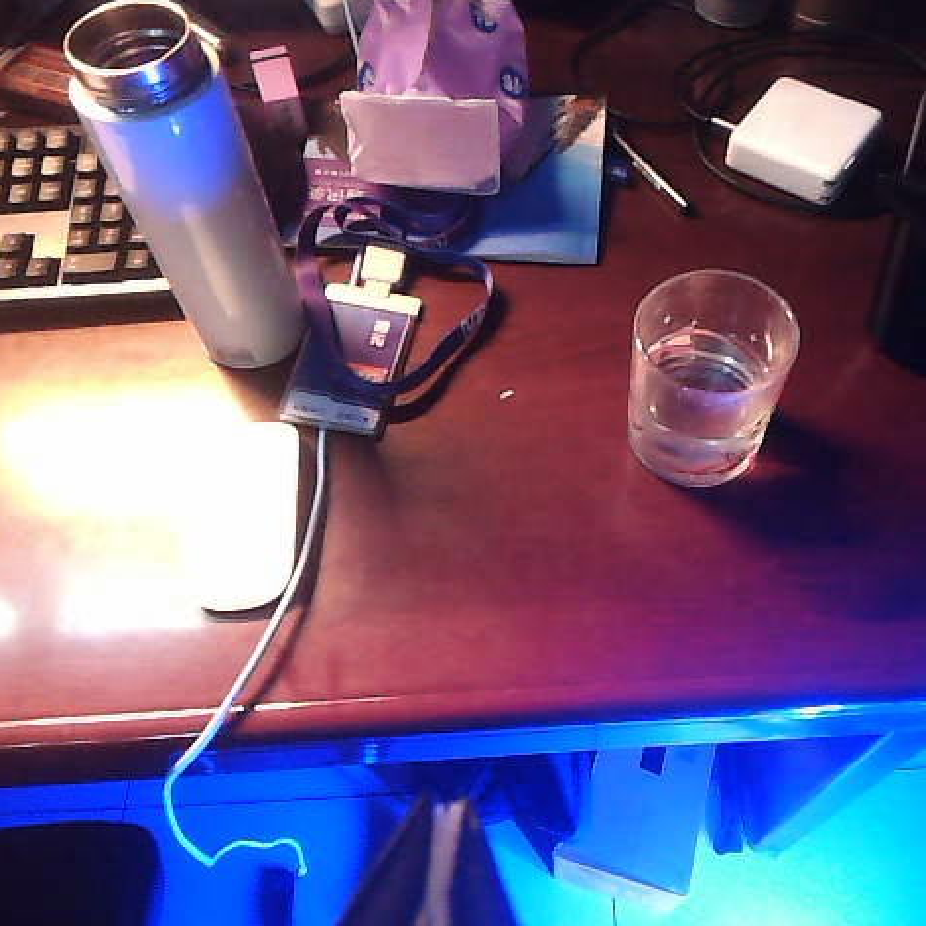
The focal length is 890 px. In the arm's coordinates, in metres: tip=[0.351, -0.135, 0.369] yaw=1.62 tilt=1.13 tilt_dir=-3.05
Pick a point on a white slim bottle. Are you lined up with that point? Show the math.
White slim bottle: at (150, 97)
Going straight down, the gripper lands: below the picture
Error right in the picture ≈ -0.169 m
Error up in the picture ≈ 0.320 m
Picture right, in the arm's axes = (cos(yaw), sin(yaw)) = (cos(1.62), sin(1.62)) = (-0.049, 0.999)
Picture up, in the arm's axes = (-sin(yaw), cos(yaw)) = (-0.999, -0.049)
Move = error right · picture right + error up · picture up = -0.169 · (-0.049, 0.999) + 0.320 · (-0.999, -0.049) = (-0.311, -0.185) m
New position = tip + move = (0.351, -0.135) + (-0.311, -0.185) = (0.040, -0.320) m
Length of the move = √((-0.311)² + (-0.185)²) = 0.362 m
Lined up (within 0.02 m)? 0.362 ≥ 0.02, so no
